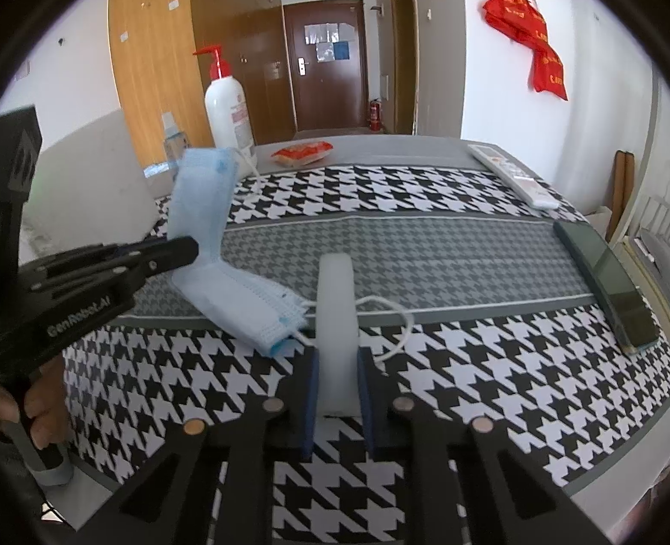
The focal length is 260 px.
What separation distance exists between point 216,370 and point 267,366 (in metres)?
0.032

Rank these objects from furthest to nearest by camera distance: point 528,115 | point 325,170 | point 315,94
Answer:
1. point 315,94
2. point 528,115
3. point 325,170

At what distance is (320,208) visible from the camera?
0.827 feet

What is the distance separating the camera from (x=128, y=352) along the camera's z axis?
0.144m

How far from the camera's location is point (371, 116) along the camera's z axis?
3079mm

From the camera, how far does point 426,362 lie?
0.427 ft

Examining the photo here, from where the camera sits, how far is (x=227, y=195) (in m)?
0.157

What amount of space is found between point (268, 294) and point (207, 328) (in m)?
0.050

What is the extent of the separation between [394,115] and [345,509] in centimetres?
298.7

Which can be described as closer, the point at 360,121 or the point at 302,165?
the point at 302,165

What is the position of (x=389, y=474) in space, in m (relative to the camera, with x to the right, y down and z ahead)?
(0.025, 0.090, 0.090)

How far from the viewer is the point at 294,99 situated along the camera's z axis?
3.070m

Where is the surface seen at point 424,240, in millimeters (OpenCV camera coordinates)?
(73, -27, 206)

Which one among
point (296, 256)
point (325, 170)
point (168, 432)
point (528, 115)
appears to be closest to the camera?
point (168, 432)

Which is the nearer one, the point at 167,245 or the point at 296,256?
the point at 167,245

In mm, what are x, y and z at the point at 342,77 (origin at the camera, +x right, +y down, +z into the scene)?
(98, -2658, 2854)

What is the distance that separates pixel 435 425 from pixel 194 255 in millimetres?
162

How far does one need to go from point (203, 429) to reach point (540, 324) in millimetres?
195

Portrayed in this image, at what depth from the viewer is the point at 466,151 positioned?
1.248 feet

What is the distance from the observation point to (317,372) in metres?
0.104

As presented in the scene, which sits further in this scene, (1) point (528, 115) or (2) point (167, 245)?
(1) point (528, 115)

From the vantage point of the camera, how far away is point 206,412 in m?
0.116

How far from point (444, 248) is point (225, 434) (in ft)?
0.628
